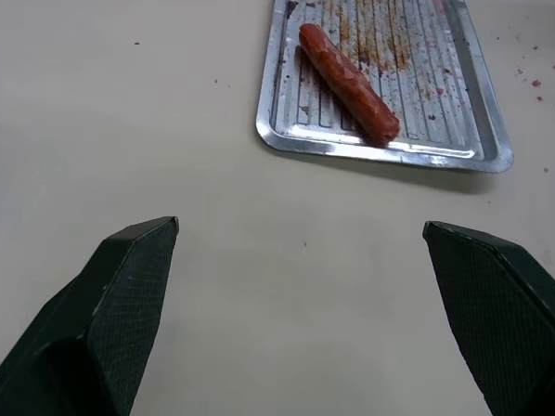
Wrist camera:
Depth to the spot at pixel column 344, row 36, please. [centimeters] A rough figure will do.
About 23 cm.
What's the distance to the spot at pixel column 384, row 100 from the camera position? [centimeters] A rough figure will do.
About 21 cm.
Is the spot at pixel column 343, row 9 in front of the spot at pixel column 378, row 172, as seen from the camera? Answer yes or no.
No.
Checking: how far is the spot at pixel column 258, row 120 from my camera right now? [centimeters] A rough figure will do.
About 18 cm.
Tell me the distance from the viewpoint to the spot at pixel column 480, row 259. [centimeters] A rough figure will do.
About 8 cm.
